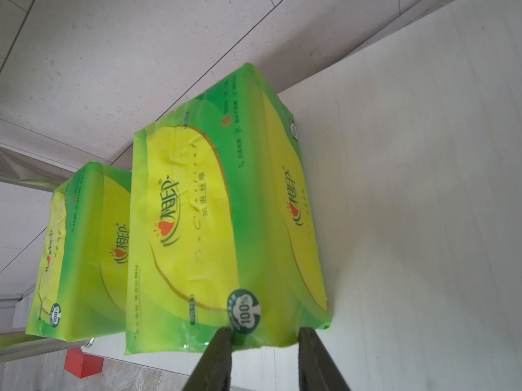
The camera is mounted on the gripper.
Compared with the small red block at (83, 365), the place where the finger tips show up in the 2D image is higher.
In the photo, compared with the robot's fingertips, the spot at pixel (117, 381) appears lower.
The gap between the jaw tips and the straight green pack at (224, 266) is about 31mm.
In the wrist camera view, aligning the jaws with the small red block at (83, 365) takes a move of 269mm to the left and 265mm down.
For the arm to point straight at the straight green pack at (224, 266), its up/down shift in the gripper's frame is 22mm up.
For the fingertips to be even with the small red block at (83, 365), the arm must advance 145mm.
